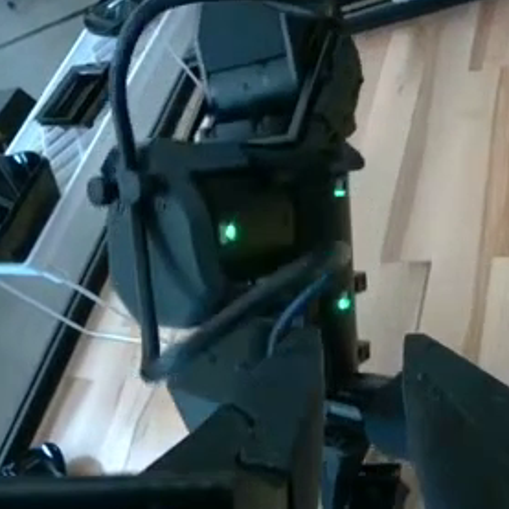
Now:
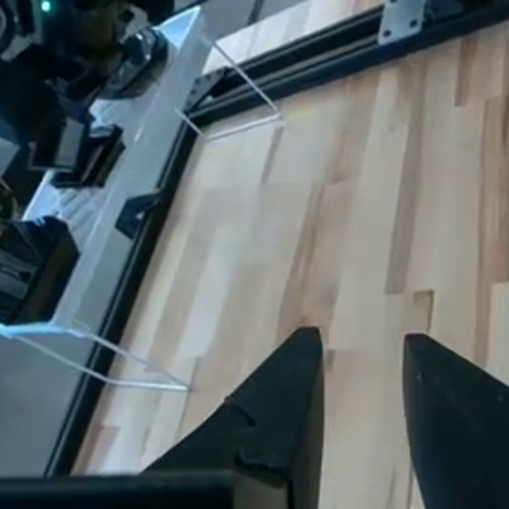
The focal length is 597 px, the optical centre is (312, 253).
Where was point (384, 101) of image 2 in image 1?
[394, 62]
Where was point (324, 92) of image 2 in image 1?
hidden
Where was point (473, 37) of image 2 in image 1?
[493, 1]
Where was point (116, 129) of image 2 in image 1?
[108, 67]
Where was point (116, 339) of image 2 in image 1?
[96, 288]
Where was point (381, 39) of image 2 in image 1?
out of view
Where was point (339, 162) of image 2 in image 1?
hidden
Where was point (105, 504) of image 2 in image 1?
on the gripper
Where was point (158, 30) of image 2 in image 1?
out of view
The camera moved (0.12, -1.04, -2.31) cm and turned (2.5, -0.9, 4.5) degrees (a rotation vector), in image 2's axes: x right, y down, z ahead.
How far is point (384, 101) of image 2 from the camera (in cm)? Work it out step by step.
Same point in image 1: (394, 62)
Lens distortion: small
Corrected for the turn = (394, 62) rotated by (-2.5, 0.9, -4.5) degrees = (388, 84)
Shift in y = 84 - 101 = -17 px
Pixels from centre = 84 - 253 = -169 px
Depth = (focal length * move down - pixels from centre * move ahead) / shift = (597 * (-1.04) - (-169) * (-2.31)) / (-17) = (-620.88 - 390.39) / (-17) = -1011.27 / (-17) = 59.5 cm
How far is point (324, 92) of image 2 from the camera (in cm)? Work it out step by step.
Same point in image 1: hidden, so can't triangulate
Depth by eye ≈ 66.2 cm
